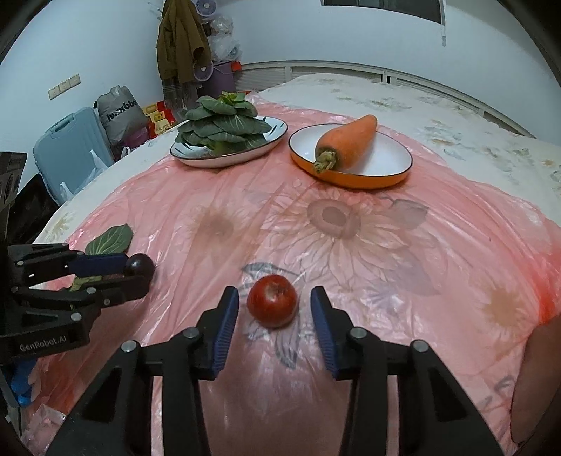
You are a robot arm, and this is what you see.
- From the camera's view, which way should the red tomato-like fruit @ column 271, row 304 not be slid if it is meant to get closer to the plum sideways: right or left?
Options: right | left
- right
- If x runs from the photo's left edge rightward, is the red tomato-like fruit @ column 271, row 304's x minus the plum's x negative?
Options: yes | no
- no
